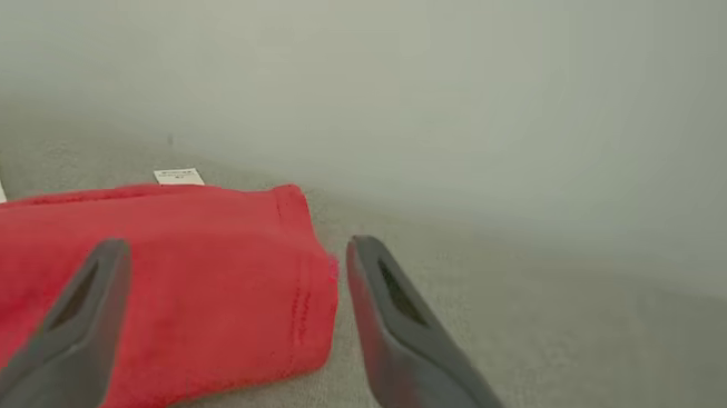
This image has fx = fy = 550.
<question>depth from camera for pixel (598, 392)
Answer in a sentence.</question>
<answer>From the lens, pixel (598, 392) is about 23.3 centimetres away.</answer>
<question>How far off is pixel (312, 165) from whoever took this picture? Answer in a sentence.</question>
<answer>The picture puts pixel (312, 165) at a depth of 46.4 centimetres.</answer>
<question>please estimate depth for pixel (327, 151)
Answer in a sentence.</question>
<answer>The depth of pixel (327, 151) is 45.6 centimetres.</answer>
